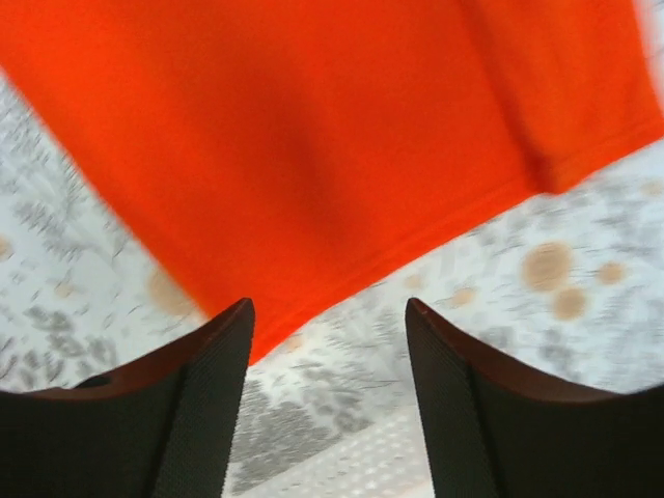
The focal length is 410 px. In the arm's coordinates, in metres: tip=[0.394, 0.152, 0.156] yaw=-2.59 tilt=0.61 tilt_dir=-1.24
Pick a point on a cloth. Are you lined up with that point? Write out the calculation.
Cloth: at (288, 149)
Going straight down, the gripper lands at: (302, 228)
Gap right in the picture ≈ -0.009 m
Gap up in the picture ≈ 0.051 m
Picture right, in the arm's axes = (cos(yaw), sin(yaw)) = (cos(-2.59), sin(-2.59)) = (-0.852, -0.524)
Picture up, in the arm's axes = (-sin(yaw), cos(yaw)) = (0.524, -0.852)
Move = gap right · picture right + gap up · picture up = -0.009 · (-0.852, -0.524) + 0.051 · (0.524, -0.852) = (0.034, -0.039) m
New position = tip + move = (0.394, 0.152) + (0.034, -0.039) = (0.428, 0.113) m
Length of the move = √(0.034² + (-0.039)²) = 0.052 m
Lined up (within 0.02 m)? 0.052 ≥ 0.02, so no
